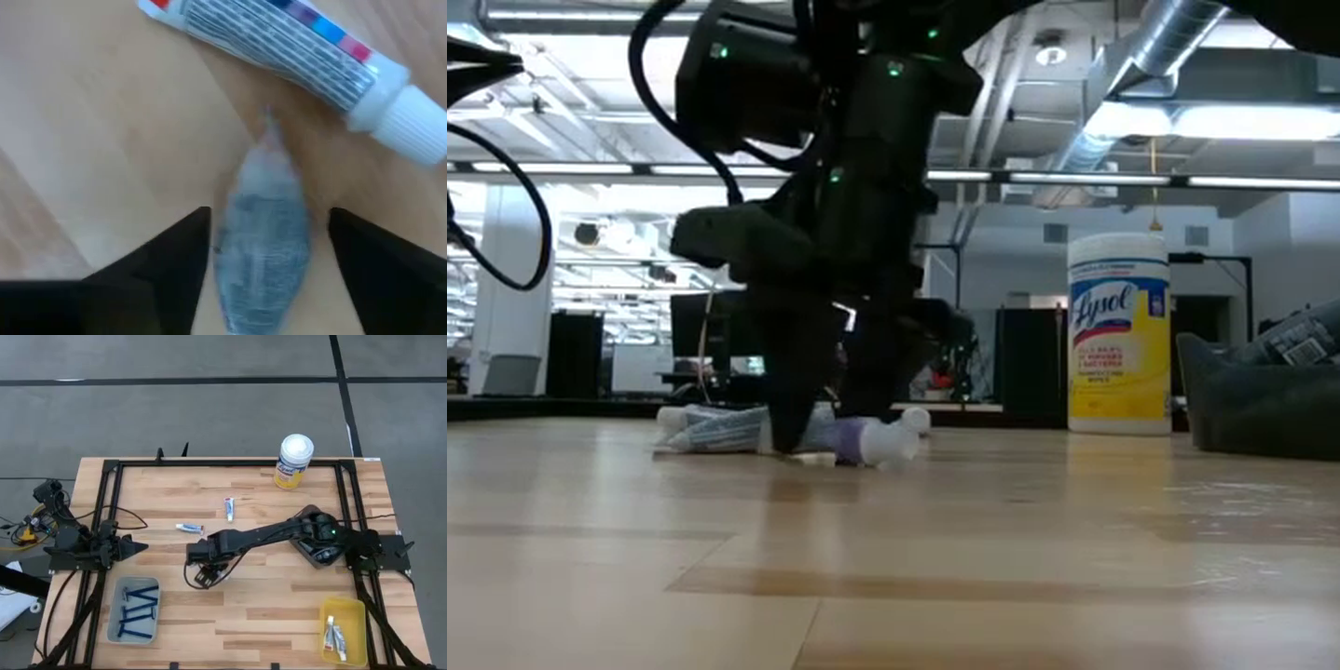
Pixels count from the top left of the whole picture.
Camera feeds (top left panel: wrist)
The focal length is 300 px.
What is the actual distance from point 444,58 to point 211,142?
0.078 metres

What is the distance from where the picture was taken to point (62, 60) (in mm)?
111

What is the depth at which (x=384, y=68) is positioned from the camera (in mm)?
69

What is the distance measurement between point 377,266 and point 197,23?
0.084m

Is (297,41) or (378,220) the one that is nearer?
(297,41)

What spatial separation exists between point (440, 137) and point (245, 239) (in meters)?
0.060

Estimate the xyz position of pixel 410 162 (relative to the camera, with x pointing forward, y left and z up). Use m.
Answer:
(0.095, -0.061, 0.002)

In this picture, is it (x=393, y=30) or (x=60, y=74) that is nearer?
(x=393, y=30)

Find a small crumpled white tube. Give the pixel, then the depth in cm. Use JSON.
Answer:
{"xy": [261, 234], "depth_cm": 9.4}

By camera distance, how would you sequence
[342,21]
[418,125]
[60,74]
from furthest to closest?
[60,74] → [342,21] → [418,125]

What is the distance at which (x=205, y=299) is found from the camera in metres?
0.121

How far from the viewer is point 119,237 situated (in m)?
0.123

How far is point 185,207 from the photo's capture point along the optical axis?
0.375 feet

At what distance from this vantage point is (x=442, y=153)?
7.1 centimetres

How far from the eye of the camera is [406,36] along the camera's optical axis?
8.8 centimetres

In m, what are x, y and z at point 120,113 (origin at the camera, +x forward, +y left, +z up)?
(0.111, 0.037, 0.020)

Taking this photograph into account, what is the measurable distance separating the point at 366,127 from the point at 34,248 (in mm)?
138

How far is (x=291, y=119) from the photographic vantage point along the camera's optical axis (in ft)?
0.327
